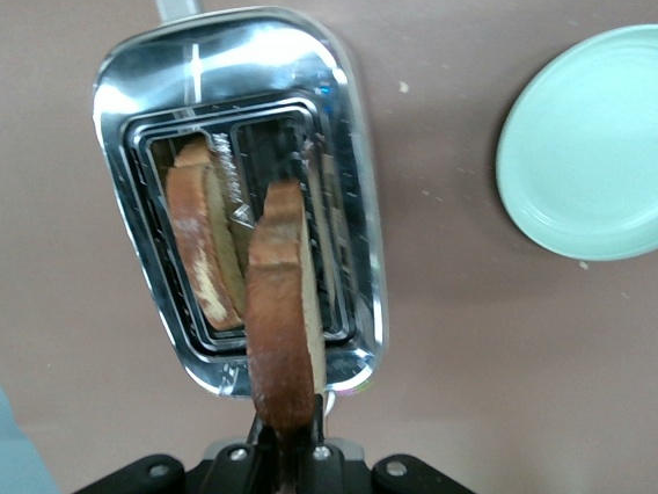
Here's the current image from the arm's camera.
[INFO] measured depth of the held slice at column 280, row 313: 13.1cm
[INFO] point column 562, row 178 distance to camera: 41.4cm
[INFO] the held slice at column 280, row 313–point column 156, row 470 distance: 5.0cm
